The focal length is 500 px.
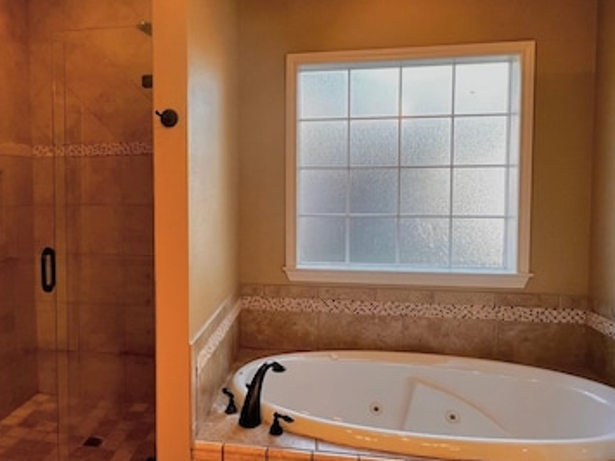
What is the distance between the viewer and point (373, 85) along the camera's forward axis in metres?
2.78

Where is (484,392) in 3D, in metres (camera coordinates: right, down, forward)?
(0.78, 0.74, 2.56)

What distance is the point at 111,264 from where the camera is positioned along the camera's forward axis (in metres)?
2.42

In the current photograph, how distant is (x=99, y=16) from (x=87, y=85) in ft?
2.24

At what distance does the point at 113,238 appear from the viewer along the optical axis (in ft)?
7.97

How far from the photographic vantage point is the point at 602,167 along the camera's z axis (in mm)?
2630

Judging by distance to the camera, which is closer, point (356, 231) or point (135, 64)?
point (135, 64)

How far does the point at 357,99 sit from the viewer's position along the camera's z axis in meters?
2.78

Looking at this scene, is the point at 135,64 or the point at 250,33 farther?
the point at 250,33

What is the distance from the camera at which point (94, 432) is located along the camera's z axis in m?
2.38

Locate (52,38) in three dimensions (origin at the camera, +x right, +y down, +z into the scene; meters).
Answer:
(-1.47, -1.11, 2.64)

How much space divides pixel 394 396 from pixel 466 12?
75.1 inches

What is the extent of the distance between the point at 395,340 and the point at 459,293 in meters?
0.40

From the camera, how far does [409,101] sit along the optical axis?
2.78m

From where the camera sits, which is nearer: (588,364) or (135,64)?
(135,64)

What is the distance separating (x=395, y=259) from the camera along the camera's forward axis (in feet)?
9.40

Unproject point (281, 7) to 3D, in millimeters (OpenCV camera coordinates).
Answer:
(-152, -1180, 2634)

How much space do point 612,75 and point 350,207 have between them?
1.29m

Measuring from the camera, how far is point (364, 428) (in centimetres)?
191

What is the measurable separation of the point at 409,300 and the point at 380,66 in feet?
4.04

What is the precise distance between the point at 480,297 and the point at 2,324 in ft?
8.30
